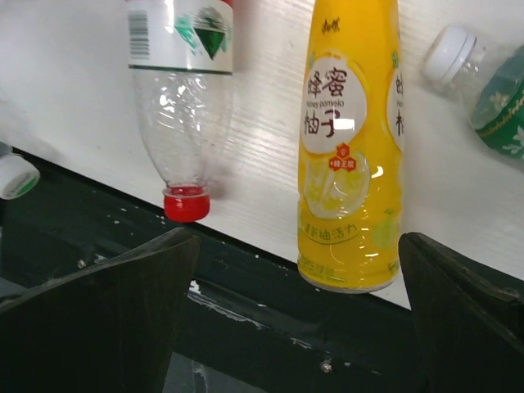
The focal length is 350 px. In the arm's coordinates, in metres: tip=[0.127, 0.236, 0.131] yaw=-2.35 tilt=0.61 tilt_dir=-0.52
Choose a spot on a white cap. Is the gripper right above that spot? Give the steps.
White cap: pixel (10, 176)
Spot straight below the gripper: (315, 199)
Offset right in the picture: about -0.242 m
Offset up in the picture: about -0.004 m
Picture right, in the arm's axes = (cos(yaw), sin(yaw)) = (cos(-2.35), sin(-2.35)) = (-0.703, -0.711)
Picture up, in the arm's axes = (-sin(yaw), cos(yaw)) = (0.711, -0.703)
Move = offset right * picture right + offset up * picture up = -0.242 * (-0.703, -0.711) + (-0.004) * (0.711, -0.703) = (0.167, 0.175) m
Goal = tip + move = (0.127, 0.236) + (0.167, 0.175) = (0.294, 0.411) m
Distance to move = sqrt(0.167^2 + 0.175^2) = 0.242 m
Lined up (within 0.02 m)? 0.242 >= 0.02, so no
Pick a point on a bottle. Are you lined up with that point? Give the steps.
Bottle: pixel (181, 29)
Spot straight below the gripper: (315, 199)
Offset right in the picture: about -0.077 m
Offset up in the picture: about 0.092 m
Picture right, in the arm's axes = (cos(yaw), sin(yaw)) = (cos(-2.35), sin(-2.35)) = (-0.703, -0.711)
Picture up, in the arm's axes = (-sin(yaw), cos(yaw)) = (0.711, -0.703)
Move = offset right * picture right + offset up * picture up = -0.077 * (-0.703, -0.711) + 0.092 * (0.711, -0.703) = (0.120, -0.010) m
Goal = tip + move = (0.127, 0.236) + (0.120, -0.010) = (0.247, 0.226) m
Distance to move = sqrt(0.120^2 + (-0.010)^2) = 0.120 m
Lined up (within 0.02 m)? 0.120 >= 0.02, so no
